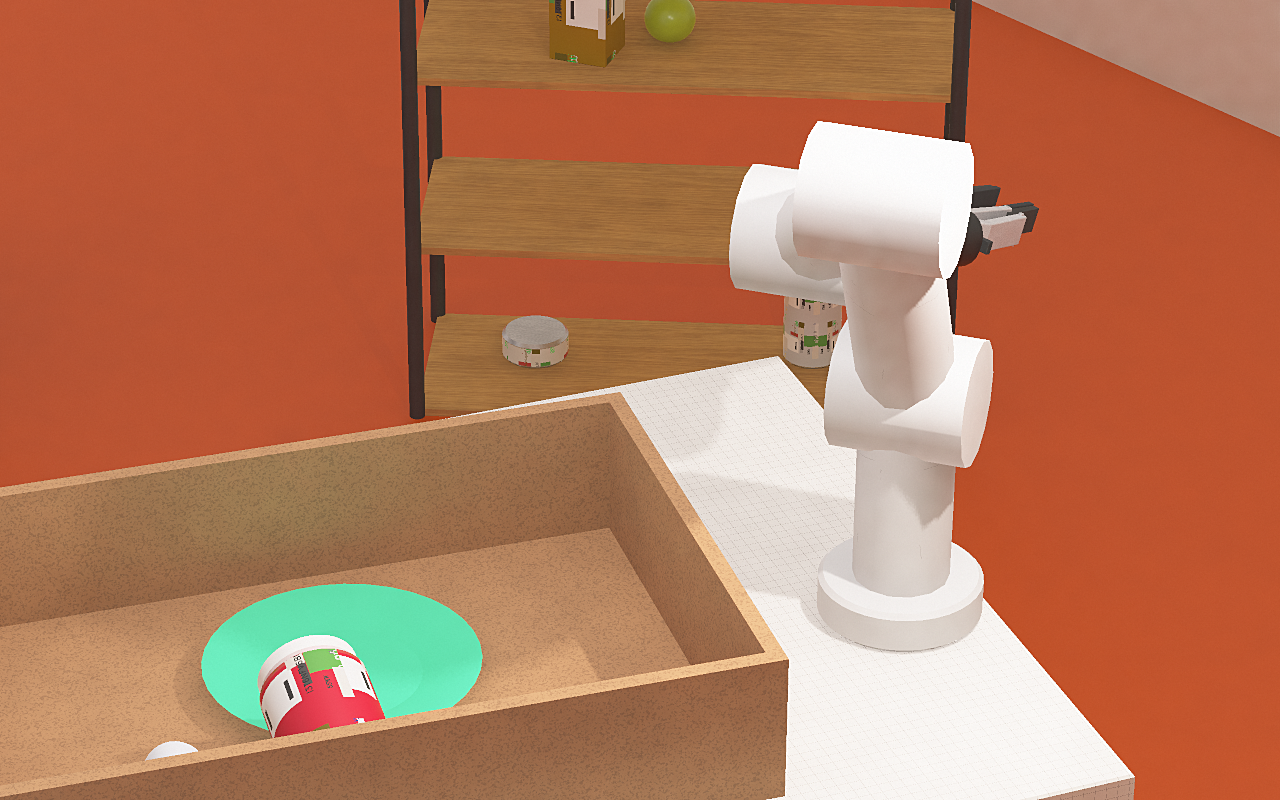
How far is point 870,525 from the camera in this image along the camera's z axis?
122.40 inches

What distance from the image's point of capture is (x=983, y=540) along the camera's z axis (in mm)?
4850

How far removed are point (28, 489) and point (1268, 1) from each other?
3022mm

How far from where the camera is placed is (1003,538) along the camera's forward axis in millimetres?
4854

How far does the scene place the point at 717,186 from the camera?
5.124 m

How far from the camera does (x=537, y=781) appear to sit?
2.884 meters

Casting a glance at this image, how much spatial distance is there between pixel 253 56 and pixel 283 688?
3180 millimetres

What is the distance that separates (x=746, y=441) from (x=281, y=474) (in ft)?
1.452

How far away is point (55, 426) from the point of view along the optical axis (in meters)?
5.068

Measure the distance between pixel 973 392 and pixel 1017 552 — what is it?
180.4cm

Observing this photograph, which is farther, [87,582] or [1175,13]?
[1175,13]

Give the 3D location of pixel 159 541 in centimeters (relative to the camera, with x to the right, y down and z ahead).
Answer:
(-37.3, 11.0, 314.9)

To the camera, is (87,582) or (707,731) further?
(87,582)

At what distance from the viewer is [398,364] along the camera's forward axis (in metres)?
5.209

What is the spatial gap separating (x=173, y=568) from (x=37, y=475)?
183.9cm

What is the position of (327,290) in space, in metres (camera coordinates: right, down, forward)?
(-0.414, -0.145, 5.380)

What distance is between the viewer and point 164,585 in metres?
3.170

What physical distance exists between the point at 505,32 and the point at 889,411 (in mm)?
2022

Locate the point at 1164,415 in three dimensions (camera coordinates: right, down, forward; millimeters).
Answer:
(660, 20, 5109)

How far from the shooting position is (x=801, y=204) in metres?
2.857

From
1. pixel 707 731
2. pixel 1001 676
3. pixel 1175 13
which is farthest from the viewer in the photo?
pixel 1175 13

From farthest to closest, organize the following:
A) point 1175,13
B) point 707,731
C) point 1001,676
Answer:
1. point 1175,13
2. point 1001,676
3. point 707,731
